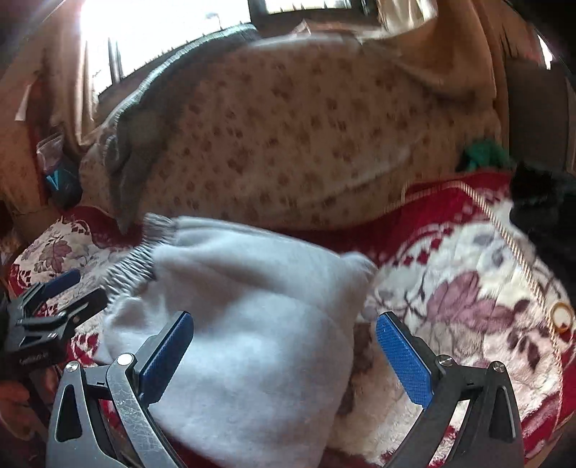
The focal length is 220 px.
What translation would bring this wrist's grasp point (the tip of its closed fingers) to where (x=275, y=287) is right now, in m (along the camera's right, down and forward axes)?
(-0.008, -0.005, 0.045)

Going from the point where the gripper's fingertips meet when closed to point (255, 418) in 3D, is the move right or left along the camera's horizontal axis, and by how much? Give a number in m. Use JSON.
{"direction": "left", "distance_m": 0.021}

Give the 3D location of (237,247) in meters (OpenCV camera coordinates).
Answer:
(-0.042, -0.001, 0.194)

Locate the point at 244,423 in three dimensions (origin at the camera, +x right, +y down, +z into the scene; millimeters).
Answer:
(-26, 115, 109)

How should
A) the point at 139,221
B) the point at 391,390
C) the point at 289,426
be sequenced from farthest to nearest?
1. the point at 139,221
2. the point at 391,390
3. the point at 289,426

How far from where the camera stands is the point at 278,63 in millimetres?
420

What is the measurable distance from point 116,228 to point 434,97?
104.9 centimetres

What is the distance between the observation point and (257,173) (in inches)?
19.71

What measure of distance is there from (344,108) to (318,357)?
52.1cm

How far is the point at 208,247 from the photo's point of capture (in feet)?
0.637

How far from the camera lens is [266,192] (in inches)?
19.63

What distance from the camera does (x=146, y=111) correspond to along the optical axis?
497 millimetres

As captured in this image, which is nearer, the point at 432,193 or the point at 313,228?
the point at 432,193

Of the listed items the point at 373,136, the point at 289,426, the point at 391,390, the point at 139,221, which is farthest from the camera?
the point at 139,221

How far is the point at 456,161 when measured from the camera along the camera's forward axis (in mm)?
391

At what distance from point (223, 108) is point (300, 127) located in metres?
0.215

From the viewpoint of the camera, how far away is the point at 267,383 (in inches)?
5.01

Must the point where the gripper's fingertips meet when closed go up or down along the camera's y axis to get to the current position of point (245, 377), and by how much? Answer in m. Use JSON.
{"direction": "down", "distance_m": 0.051}

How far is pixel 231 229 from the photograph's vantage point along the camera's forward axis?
22.4 cm

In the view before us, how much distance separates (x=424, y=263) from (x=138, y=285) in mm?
384

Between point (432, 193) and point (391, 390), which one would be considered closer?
point (391, 390)

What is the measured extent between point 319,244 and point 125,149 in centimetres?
67.5

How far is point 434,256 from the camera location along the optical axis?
283 mm

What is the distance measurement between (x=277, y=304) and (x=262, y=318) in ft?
0.051

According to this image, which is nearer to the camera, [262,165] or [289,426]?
[289,426]

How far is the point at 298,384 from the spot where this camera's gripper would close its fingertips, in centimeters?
5.6

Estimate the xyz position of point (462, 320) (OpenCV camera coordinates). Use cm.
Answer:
(21.0, 8.6, 18.9)
